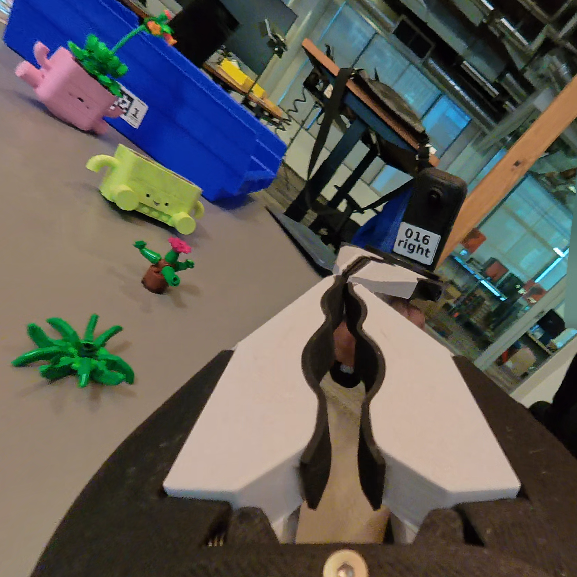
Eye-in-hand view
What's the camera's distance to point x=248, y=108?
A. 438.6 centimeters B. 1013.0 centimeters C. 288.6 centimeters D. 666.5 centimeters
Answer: A. 438.6 centimeters
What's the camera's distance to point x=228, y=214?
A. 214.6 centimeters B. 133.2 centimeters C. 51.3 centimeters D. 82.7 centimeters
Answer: C. 51.3 centimeters
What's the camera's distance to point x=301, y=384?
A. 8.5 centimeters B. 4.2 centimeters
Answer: A. 8.5 centimeters
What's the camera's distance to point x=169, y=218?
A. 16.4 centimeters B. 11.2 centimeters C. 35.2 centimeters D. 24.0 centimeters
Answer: C. 35.2 centimeters
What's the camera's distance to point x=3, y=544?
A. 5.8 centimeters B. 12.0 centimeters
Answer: B. 12.0 centimeters
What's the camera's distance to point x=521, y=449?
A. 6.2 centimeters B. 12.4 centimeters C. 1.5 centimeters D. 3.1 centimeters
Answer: A. 6.2 centimeters
